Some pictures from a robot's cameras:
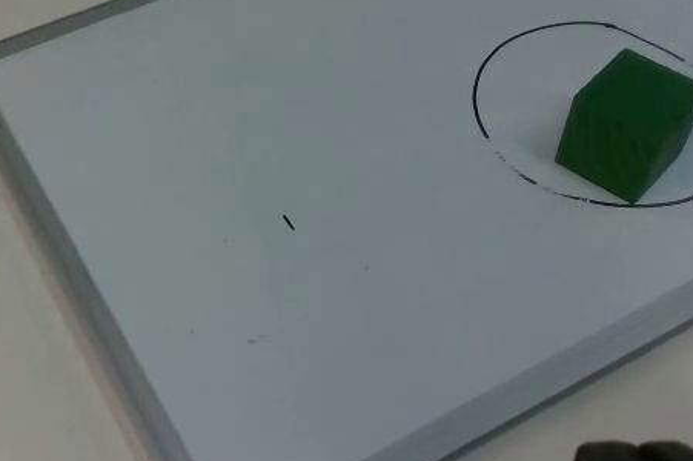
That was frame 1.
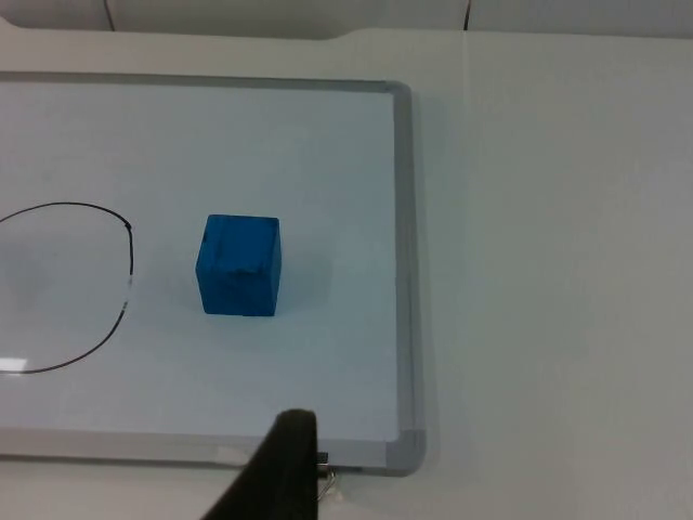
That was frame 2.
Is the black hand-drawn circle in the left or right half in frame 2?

left

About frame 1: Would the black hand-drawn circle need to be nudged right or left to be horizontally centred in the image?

left

